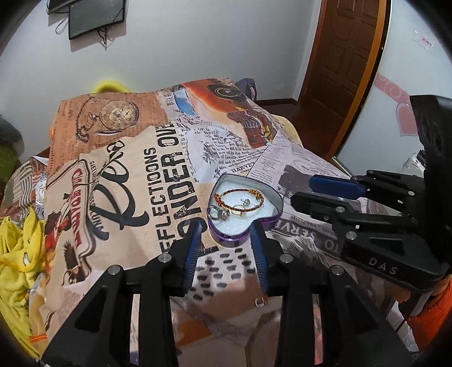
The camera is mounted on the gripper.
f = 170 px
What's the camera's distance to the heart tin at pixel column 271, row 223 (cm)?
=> 21.4 cm
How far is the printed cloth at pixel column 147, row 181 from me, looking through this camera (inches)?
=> 10.2 in
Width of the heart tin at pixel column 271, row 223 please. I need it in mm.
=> 92 mm
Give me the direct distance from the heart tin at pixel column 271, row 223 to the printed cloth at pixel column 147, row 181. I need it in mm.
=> 198 mm
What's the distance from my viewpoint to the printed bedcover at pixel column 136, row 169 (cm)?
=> 26.7 cm
